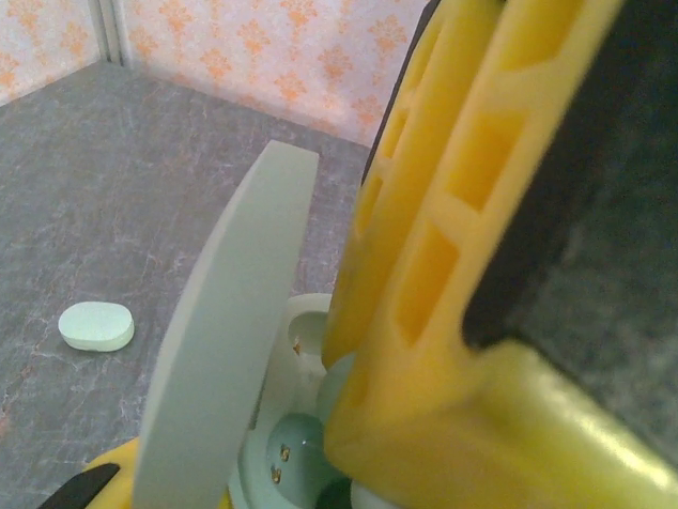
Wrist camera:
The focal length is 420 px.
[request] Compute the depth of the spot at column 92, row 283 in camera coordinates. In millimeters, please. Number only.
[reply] 417
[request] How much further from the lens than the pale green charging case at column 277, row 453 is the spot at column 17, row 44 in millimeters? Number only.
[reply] 537
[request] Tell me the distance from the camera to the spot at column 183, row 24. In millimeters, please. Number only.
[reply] 707
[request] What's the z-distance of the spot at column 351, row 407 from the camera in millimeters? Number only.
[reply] 47
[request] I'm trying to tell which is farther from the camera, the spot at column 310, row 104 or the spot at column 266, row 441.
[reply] spot at column 310, row 104
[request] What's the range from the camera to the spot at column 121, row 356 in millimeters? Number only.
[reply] 371
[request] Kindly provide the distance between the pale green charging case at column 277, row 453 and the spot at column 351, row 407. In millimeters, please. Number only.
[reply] 26
